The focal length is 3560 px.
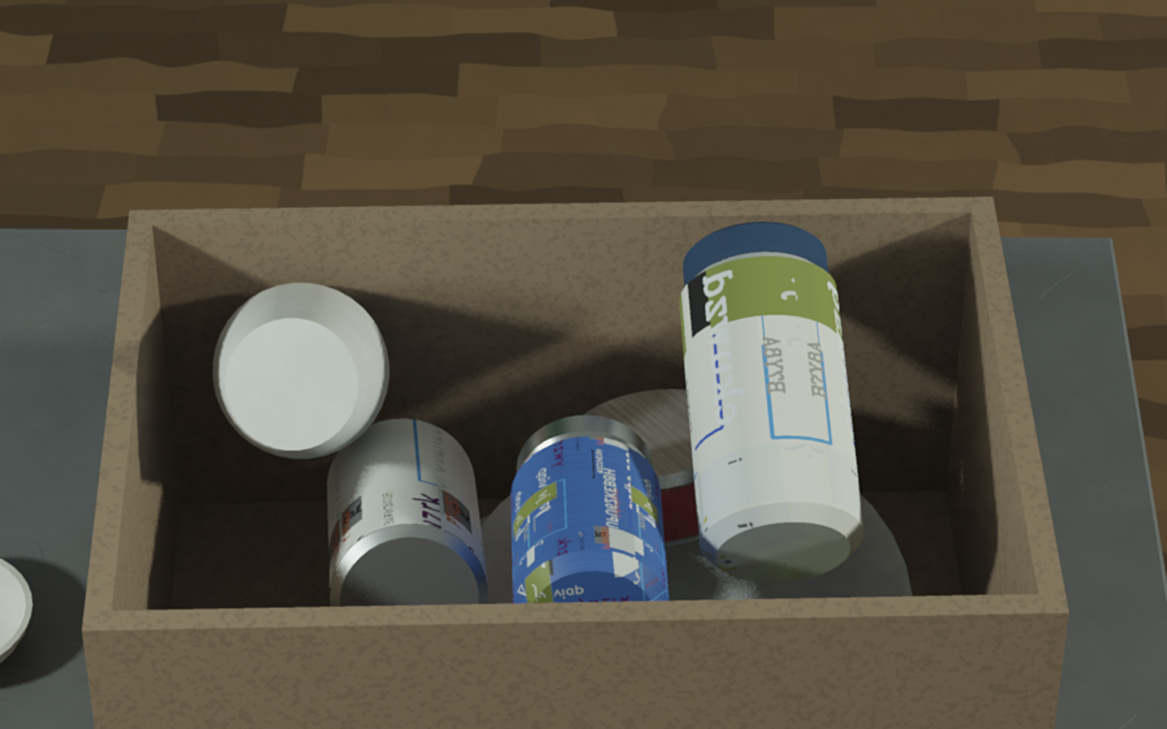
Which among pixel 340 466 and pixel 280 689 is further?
pixel 340 466

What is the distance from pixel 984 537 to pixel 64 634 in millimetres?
416

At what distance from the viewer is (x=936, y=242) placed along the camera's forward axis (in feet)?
5.161

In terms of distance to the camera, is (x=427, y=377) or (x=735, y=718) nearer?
(x=735, y=718)

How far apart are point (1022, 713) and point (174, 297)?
42.9 centimetres

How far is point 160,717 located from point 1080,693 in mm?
427

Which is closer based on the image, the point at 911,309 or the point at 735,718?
the point at 735,718

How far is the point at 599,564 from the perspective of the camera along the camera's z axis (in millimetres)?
1416

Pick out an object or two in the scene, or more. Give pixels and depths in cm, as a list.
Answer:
- cup (301, 370): 146.5 cm
- can (404, 519): 147.8 cm

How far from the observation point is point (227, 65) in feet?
11.377

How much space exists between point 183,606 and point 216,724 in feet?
0.710

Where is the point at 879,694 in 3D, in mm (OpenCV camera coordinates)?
(116, 130, 1401)

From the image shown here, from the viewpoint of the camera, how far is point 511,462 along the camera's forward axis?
1.652 metres

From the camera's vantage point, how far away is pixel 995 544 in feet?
4.933

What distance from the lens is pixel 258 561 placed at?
1.635 meters

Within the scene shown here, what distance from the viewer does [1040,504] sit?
142.0 cm

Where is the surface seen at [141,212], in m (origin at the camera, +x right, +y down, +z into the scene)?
(-0.194, -0.067, 1.562)

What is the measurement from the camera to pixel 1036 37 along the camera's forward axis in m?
3.503
